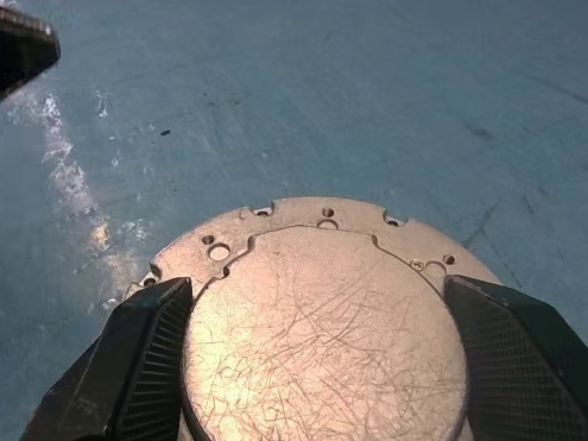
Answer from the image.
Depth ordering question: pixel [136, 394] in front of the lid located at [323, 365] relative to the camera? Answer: Yes
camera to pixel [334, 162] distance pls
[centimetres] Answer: It's roughly 18.8 cm from the lens.
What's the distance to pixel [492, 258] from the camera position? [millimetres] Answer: Roughly 166 mm from the viewpoint.
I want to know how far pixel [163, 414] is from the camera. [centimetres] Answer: 7.7 cm from the camera.
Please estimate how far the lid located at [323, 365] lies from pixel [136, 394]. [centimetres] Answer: Roughly 3.7 cm.
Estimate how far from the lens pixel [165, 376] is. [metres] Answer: It's about 0.080 m away.
